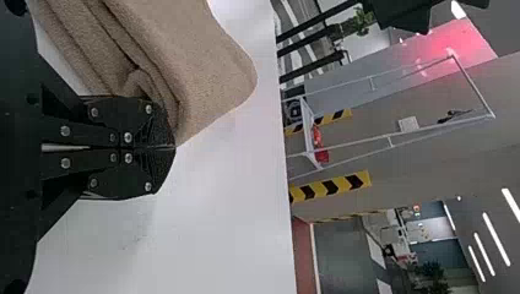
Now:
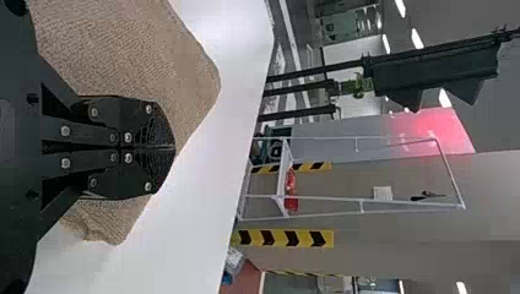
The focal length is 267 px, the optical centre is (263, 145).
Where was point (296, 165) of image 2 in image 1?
[318, 120]
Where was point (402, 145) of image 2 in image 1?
[419, 71]
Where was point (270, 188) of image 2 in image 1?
[299, 146]
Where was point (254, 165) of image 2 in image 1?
hidden
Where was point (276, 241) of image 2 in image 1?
[316, 193]
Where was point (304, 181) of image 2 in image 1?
[329, 133]
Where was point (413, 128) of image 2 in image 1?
[429, 50]
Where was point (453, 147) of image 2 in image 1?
[473, 59]
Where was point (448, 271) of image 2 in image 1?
[488, 181]
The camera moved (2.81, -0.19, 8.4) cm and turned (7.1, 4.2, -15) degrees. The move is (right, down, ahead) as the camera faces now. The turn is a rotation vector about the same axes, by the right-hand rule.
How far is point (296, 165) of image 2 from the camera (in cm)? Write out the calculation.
Same point in image 1: (318, 120)
Lens distortion: small
With the camera's turn undone = (318, 120) rotated by (-7.1, -4.2, 15) degrees = (298, 165)
Parallax in x = 298 − 296 = 2 px, too small to triangulate
Estimated depth ≈ 238.3 cm
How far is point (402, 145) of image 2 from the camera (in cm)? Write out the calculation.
Same point in image 1: (419, 71)
Lens distortion: small
With the camera's turn undone = (419, 71) rotated by (-7.1, -4.2, 15) degrees = (400, 145)
Parallax in x = 400 − 402 = -2 px, too small to triangulate
Estimated depth ≈ 209.1 cm
